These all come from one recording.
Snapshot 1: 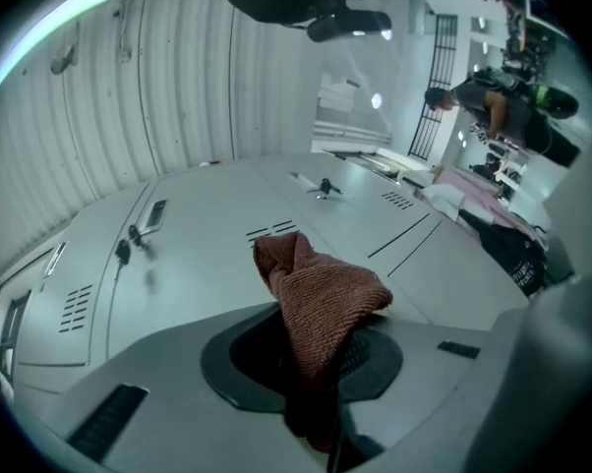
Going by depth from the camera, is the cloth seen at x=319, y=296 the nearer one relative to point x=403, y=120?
yep
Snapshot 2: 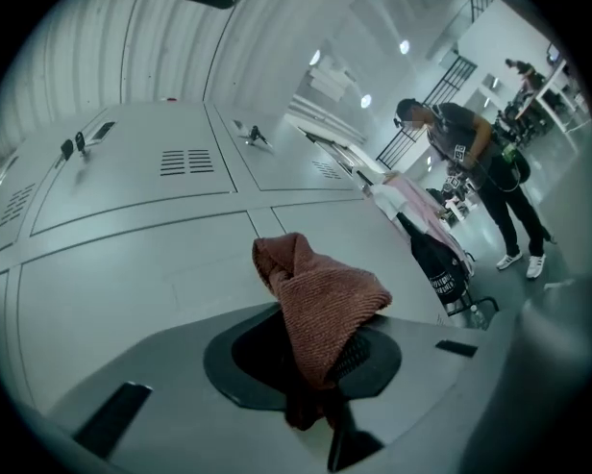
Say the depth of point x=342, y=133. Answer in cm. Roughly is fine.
389 centimeters
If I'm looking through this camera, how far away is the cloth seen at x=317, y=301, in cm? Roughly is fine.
7 centimeters
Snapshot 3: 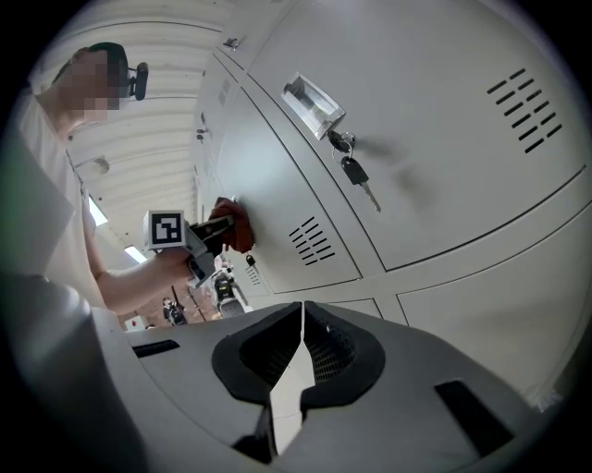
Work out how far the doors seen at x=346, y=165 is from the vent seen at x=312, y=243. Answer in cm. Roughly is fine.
12 centimeters
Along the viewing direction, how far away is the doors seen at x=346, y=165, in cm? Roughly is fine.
10 centimeters
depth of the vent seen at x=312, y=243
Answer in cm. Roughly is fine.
20 centimeters
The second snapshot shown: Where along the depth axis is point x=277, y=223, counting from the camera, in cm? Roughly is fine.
16 centimeters
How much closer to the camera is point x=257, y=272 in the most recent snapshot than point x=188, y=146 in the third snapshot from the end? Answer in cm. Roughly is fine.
66 centimeters
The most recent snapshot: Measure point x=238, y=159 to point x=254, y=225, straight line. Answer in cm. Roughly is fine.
16 centimeters
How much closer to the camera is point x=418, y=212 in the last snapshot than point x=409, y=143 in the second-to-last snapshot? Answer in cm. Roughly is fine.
344 centimeters
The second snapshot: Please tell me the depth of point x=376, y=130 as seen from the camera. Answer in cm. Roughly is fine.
395 centimeters
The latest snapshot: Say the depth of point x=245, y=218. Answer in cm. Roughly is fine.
31 centimeters
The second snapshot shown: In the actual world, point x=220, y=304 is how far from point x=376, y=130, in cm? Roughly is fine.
608 centimeters
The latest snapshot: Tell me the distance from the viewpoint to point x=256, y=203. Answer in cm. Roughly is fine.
28 centimeters
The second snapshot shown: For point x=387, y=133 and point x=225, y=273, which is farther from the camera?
point x=387, y=133
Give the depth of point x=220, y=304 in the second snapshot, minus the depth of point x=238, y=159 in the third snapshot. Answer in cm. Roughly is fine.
-18 centimeters
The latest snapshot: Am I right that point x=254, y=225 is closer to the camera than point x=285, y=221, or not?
nope
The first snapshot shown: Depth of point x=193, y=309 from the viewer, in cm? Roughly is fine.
11 centimeters
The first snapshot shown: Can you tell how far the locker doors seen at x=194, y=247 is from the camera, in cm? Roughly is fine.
16 centimeters
